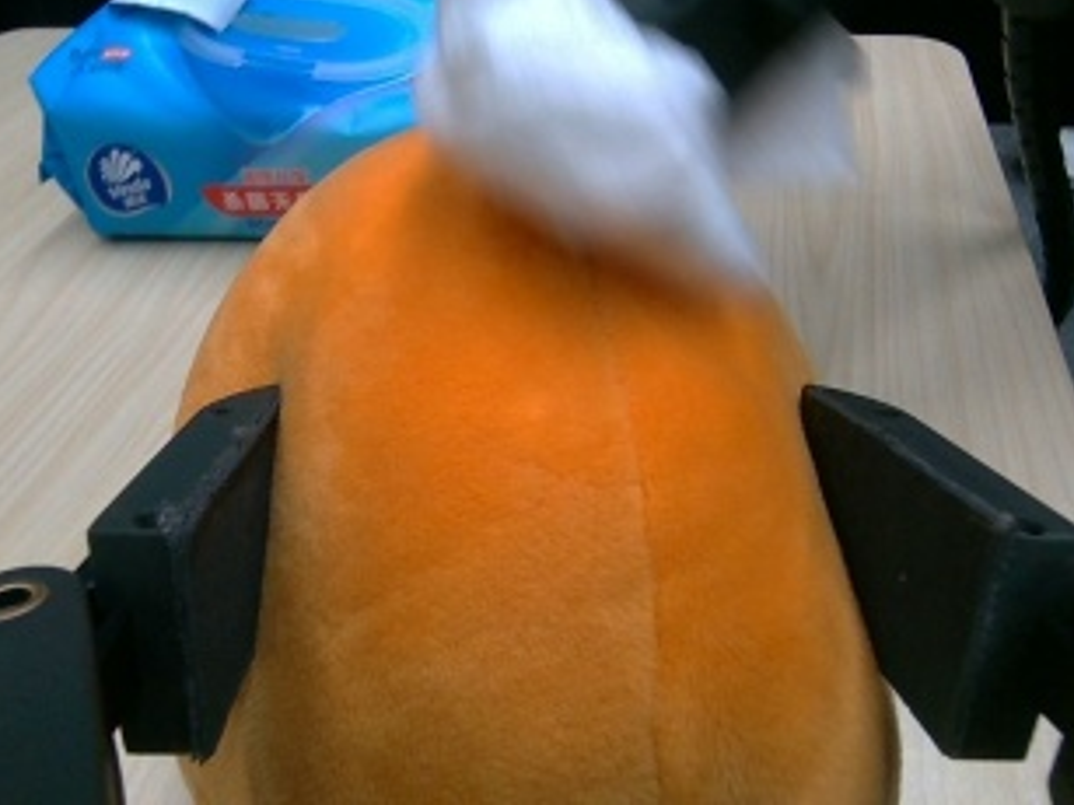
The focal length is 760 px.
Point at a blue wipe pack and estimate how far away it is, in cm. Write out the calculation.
Pixel: (204, 120)
Opposite edges: (232, 19), (232, 236)
Size in the image = 236 − 19 = 217 px
Physical size ≈ 8.2 cm
Depth = focal length × physical size / size in the image = 760 × 8.2 / 217 = 28.7 cm
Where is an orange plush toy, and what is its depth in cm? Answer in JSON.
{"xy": [561, 621], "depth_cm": 6.6}
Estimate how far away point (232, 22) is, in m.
0.291
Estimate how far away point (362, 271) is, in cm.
8.5
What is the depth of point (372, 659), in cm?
6.9
